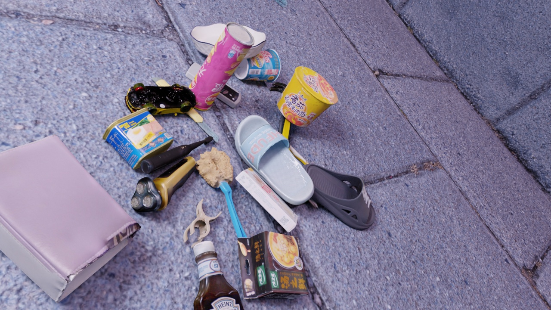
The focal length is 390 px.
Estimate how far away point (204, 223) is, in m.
0.71
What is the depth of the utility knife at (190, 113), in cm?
89.8
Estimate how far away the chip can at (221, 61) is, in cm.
88.7
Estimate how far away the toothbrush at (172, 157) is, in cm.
79.1
